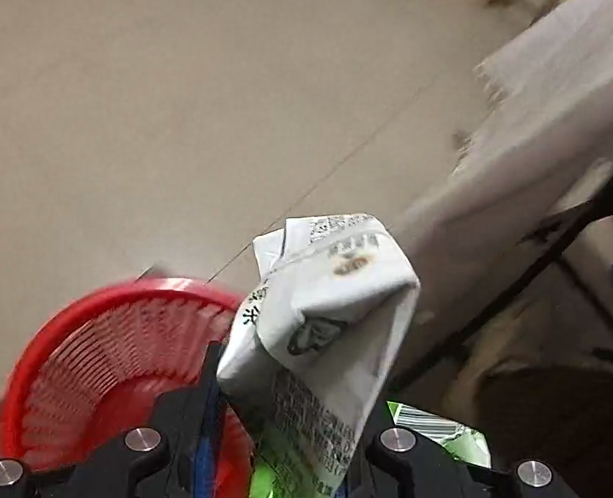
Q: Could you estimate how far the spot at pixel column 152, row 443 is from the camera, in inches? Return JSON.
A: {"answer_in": 2.9}
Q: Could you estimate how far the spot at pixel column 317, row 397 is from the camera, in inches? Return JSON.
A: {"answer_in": 3.2}
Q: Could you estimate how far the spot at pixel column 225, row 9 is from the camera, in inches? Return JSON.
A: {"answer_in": 43.6}
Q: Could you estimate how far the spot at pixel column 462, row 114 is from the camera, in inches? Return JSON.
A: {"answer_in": 49.0}
